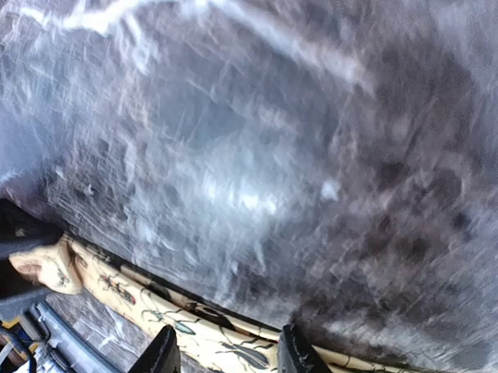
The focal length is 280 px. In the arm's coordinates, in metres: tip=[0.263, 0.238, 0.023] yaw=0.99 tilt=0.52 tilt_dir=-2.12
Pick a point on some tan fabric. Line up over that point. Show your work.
Tan fabric: at (231, 347)
Spot straight below the gripper: (242, 320)
Error right in the picture ≈ -0.002 m
Error up in the picture ≈ -0.012 m
Picture right, in the arm's axes = (cos(yaw), sin(yaw)) = (cos(0.99), sin(0.99)) = (0.549, 0.836)
Picture up, in the arm's axes = (-sin(yaw), cos(yaw)) = (-0.836, 0.549)
Move = error right × picture right + error up × picture up = -0.002 × (0.549, 0.836) + (-0.012) × (-0.836, 0.549) = (0.009, -0.008) m
Goal = tip + move = (0.263, 0.238) + (0.009, -0.008) = (0.272, 0.230) m
Length of the move = √(0.009² + (-0.008)²) = 0.012 m
Lined up before the move (within 0.02 m)? 0.012 < 0.02, so yes
